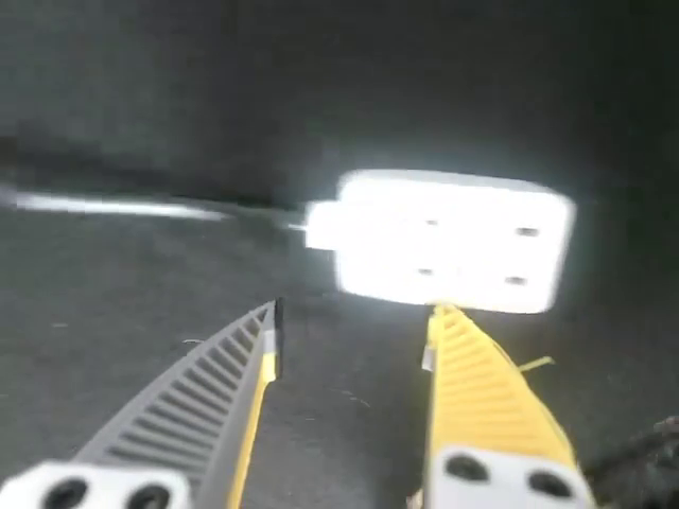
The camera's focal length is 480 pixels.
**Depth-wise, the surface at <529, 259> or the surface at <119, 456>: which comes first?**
That would be the surface at <119, 456>.

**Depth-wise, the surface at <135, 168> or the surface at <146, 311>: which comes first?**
That would be the surface at <135, 168>.

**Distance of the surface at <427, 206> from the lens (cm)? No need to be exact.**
About 13 cm.

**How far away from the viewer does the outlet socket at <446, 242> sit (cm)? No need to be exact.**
13 cm or so.

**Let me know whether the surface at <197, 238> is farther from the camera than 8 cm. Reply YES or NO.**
YES.

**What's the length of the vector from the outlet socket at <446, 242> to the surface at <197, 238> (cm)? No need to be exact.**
My estimate is 7 cm.

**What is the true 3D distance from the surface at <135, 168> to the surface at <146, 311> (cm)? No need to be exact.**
Somewhere around 4 cm.

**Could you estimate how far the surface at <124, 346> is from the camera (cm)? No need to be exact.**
About 15 cm from the camera.

